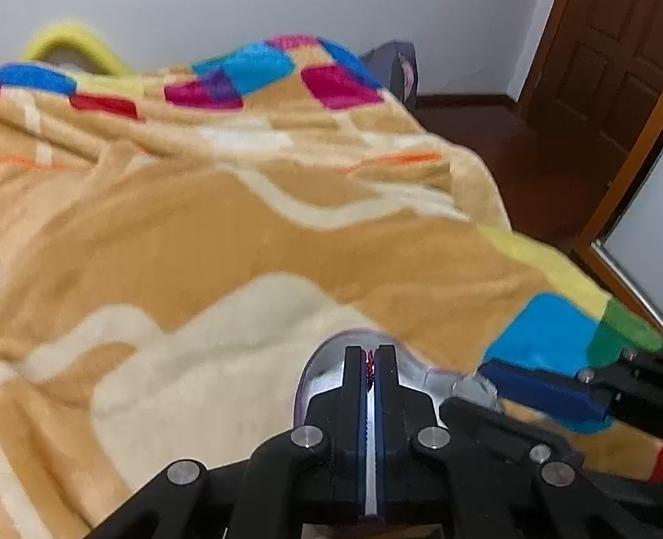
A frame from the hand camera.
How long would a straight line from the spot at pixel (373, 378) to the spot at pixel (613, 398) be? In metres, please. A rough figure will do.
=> ~0.10 m
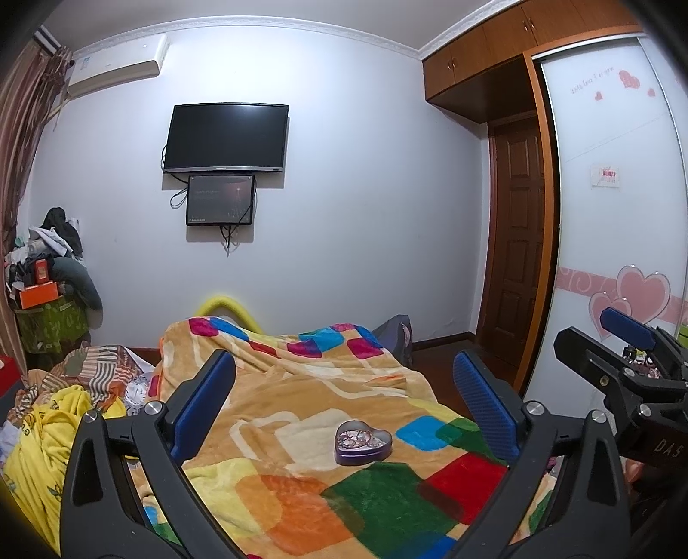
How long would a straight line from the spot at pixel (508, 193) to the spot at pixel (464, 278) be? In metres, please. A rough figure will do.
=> ~0.85 m
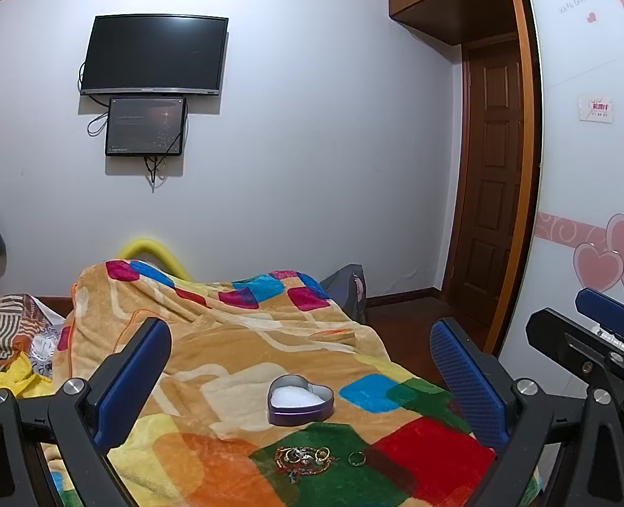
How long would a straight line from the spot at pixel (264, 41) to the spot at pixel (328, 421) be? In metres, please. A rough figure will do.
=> ~1.75 m
